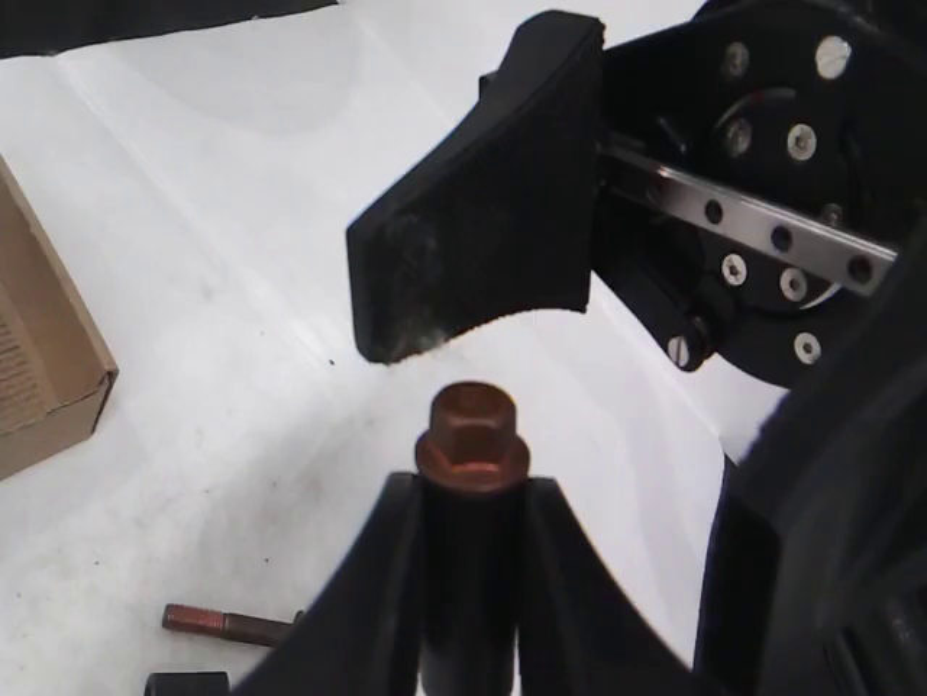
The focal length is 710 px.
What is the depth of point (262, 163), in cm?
48.8
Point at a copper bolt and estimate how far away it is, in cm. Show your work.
Location: (471, 450)
Edges: (472, 383), (472, 492)
Size in pixels = 492 - 383 = 109 px
Actual size ≈ 1.7 cm
Depth = focal length · actual size / size in pixels = 710 · 1.7 / 109 = 11.1 cm
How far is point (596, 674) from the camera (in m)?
0.073
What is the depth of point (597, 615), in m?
0.083
